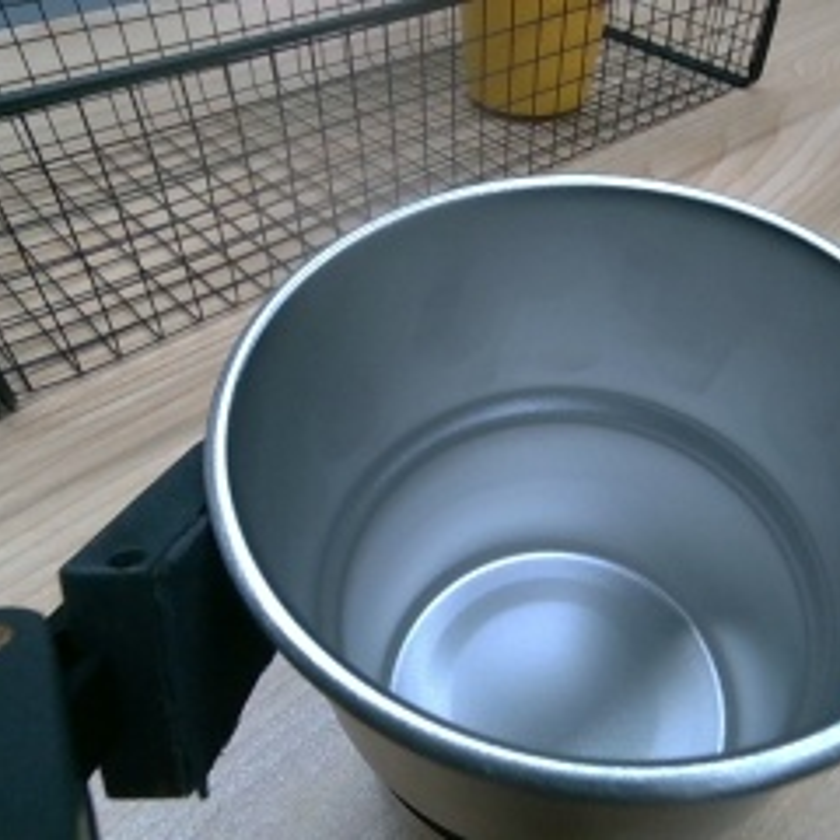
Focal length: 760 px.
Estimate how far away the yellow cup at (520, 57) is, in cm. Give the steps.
True size ≈ 5.8 cm
Edges: (467, 57), (596, 57)
Size in pixels = 596 - 467 = 129 px
Distance from the camera = focal length * true size / size in pixels = 760 * 5.8 / 129 = 34.2 cm
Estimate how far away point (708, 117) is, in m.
0.364
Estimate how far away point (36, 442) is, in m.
0.206
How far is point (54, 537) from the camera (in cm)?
18.5
